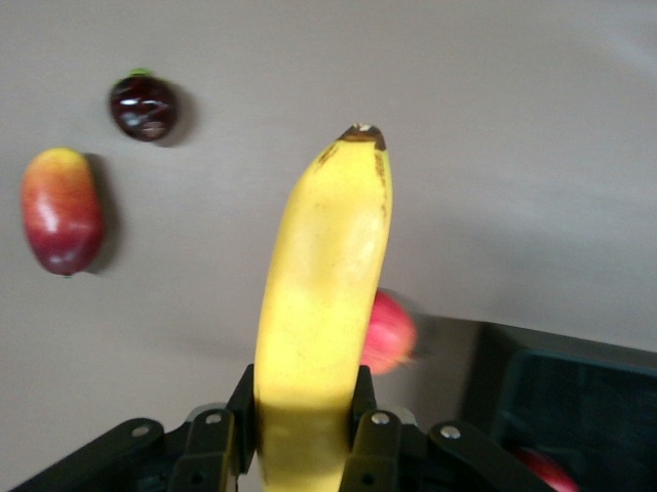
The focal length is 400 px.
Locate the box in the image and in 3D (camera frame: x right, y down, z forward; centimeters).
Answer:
[575,390], at (26.4, 15.2, 42.7)

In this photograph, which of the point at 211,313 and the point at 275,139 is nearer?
the point at 275,139

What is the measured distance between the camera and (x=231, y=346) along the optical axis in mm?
430

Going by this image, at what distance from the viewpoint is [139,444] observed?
0.339 ft

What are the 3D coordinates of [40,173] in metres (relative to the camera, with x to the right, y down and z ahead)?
(-0.266, -0.070, 0.360)

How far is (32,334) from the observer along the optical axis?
0.433 meters

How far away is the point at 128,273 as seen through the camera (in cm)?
42.1

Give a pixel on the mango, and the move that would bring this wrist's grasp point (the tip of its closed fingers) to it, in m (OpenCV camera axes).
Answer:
(62, 209), offset (-0.237, -0.100, 0.198)

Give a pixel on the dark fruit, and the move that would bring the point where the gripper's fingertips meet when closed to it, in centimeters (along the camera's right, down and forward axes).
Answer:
[144,106], offset (-15.7, -19.1, 18.7)

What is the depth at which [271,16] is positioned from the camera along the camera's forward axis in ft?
1.254

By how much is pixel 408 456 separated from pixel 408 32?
15.22 inches

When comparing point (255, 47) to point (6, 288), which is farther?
point (6, 288)

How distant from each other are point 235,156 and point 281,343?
0.320 metres

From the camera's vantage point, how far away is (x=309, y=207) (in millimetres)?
113

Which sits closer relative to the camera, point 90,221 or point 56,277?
point 90,221

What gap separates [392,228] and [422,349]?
0.134m

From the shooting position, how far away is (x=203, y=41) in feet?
1.269

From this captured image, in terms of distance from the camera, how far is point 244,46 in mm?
387

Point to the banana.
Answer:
(329,297)

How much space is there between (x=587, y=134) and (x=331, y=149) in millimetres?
383

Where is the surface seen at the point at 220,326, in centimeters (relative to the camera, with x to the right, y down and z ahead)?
(-12.0, 8.2, 42.7)
